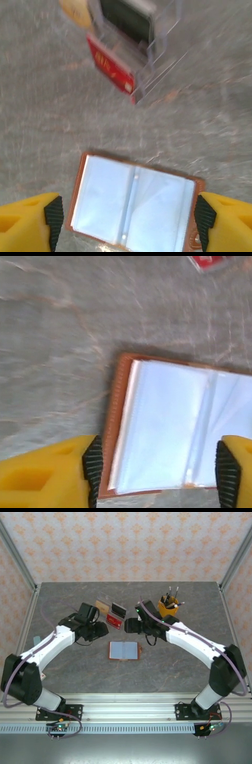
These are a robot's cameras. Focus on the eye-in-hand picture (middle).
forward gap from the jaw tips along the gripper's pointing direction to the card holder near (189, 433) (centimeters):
10.9
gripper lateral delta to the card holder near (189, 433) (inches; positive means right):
+0.9
